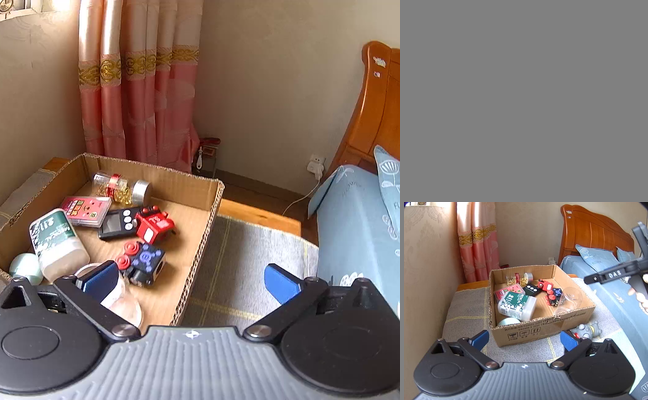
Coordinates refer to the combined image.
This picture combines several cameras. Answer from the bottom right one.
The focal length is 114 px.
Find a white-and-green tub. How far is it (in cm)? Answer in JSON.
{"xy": [517, 305], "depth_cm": 26.2}
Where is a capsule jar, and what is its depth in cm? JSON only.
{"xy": [519, 278], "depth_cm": 37.2}
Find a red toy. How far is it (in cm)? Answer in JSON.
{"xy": [545, 285], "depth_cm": 35.2}
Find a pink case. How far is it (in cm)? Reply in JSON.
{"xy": [516, 288], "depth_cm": 35.3}
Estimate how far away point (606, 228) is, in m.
0.948
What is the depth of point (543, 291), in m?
0.381
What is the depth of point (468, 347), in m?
0.081
